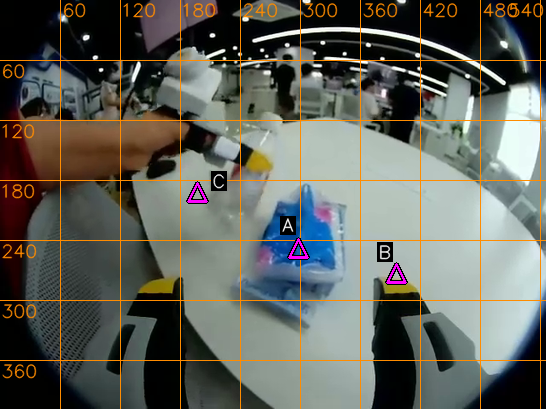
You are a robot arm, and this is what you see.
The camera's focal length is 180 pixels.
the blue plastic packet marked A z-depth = 19.7 cm
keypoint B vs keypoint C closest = Keypoint B
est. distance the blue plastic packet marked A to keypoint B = 17.7 cm
